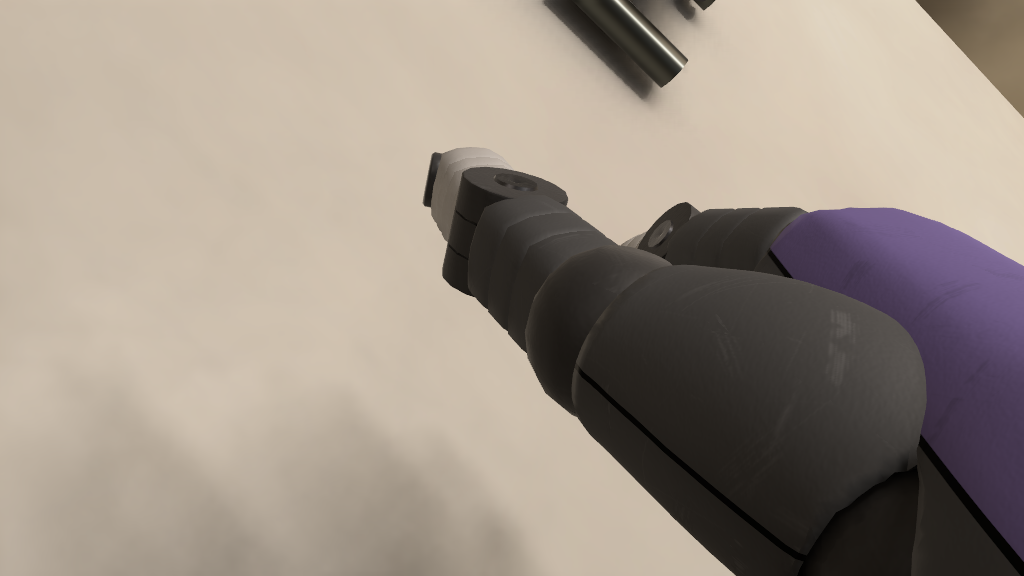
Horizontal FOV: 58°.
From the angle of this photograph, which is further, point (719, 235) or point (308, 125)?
point (308, 125)

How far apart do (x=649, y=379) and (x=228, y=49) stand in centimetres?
23.1

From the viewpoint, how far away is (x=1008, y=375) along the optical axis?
7.4 centimetres

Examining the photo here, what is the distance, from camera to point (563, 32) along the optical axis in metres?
0.40

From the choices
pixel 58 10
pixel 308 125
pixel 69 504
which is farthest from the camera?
pixel 308 125

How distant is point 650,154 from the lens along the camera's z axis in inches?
15.73

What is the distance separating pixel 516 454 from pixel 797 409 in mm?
200

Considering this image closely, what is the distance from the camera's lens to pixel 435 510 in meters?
0.25

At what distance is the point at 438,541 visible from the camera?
0.810ft

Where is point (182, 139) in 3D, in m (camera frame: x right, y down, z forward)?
(-0.093, -0.042, 0.259)

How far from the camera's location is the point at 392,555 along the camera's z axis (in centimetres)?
23.7

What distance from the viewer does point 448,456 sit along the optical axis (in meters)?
0.26

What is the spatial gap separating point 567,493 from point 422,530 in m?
0.06

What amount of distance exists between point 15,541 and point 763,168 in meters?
0.37

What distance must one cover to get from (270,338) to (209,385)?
0.074 feet

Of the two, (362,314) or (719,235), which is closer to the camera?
(719,235)

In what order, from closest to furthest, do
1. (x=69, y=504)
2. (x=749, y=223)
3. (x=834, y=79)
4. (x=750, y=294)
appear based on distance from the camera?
1. (x=750, y=294)
2. (x=749, y=223)
3. (x=69, y=504)
4. (x=834, y=79)

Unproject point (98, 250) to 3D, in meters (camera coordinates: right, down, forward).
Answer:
(-0.103, -0.009, 0.229)

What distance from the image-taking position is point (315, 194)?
278 mm

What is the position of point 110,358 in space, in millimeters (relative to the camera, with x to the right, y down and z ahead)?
(-95, 17, 218)

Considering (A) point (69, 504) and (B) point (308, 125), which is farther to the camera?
(B) point (308, 125)

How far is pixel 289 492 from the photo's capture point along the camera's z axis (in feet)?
0.75

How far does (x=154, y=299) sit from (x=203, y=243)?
2.3 cm
